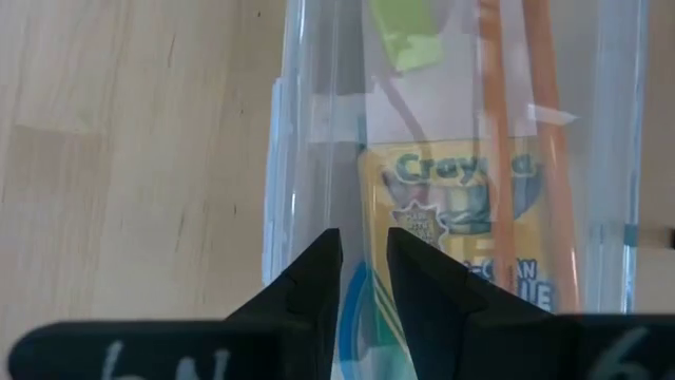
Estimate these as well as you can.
**how much do we translate the arm in the plane at right angles to the fingers to target the pale yellow-green scrap at (400, 31)**
Right by 1.9 centimetres, up by 6.9 centimetres

**Are my fingertips within 9.6 centimetres of the blue-handled scissors at (352, 306)?**
Yes

**Along the gripper's forward direction, how far do the fingertips have left to the pale yellow-green scrap at (400, 31)?**
About 7.2 centimetres

